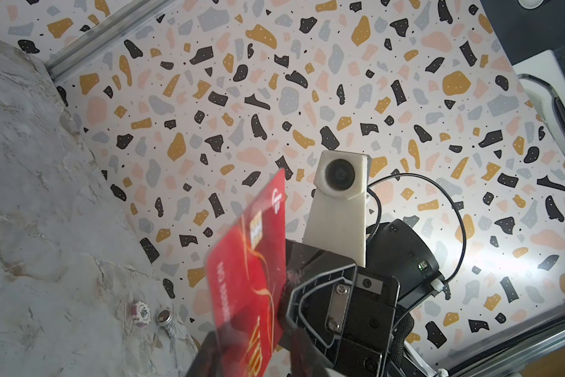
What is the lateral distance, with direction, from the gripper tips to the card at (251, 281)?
0.2 cm to the left

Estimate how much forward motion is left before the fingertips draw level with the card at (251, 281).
1.1 cm

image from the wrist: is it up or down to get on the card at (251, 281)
up

